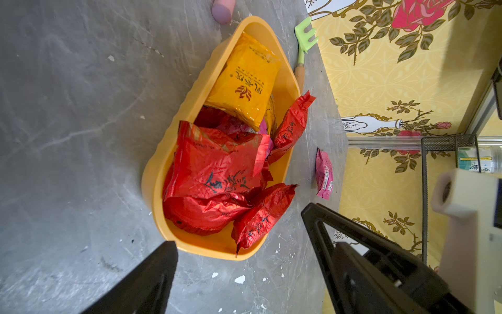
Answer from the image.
Which one's further back, the pink tea bag at pixel 323,162 or the red tea bag at pixel 293,124? Answer in a sentence.
Answer:
It would be the pink tea bag.
Do you know how wide the red tea bag at pixel 293,124 is? Measure in millimeters. Tell me briefly.
Answer:
The red tea bag at pixel 293,124: about 32 millimetres.
